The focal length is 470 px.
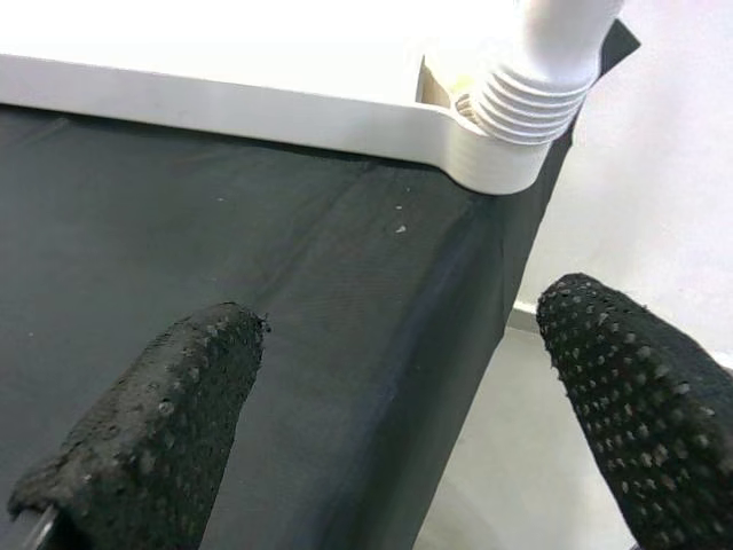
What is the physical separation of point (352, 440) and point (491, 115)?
165 mm

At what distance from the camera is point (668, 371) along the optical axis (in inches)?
2.60

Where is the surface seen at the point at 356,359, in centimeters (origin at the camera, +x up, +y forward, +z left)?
(-3.3, 18.5, 0.5)

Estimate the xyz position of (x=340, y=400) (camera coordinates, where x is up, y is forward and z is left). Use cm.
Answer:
(-4.6, 17.3, 1.1)

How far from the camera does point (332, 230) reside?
23.5 centimetres

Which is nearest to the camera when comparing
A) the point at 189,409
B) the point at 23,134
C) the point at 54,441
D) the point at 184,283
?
the point at 189,409

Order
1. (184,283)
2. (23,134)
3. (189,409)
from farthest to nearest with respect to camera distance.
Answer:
(23,134)
(184,283)
(189,409)

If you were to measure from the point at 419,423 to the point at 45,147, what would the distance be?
10.80 inches

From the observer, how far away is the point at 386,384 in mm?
178

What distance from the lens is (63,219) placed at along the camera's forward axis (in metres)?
0.239

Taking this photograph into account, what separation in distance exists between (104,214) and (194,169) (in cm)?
5.4

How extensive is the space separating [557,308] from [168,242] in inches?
7.53

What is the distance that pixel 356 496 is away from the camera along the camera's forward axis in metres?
0.151

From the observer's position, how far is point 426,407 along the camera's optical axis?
0.175 metres

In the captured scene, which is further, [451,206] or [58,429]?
[451,206]

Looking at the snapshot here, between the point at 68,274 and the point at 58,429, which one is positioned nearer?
the point at 58,429

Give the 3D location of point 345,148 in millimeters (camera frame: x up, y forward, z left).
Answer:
(77, 283, 15)

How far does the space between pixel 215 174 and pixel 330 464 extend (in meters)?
0.176

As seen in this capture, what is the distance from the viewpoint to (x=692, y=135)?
66.1 centimetres

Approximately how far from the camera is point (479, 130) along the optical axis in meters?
0.242

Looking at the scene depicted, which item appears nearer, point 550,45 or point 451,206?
point 550,45

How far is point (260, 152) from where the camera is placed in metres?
0.277

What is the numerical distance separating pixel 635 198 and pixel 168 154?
72.8cm
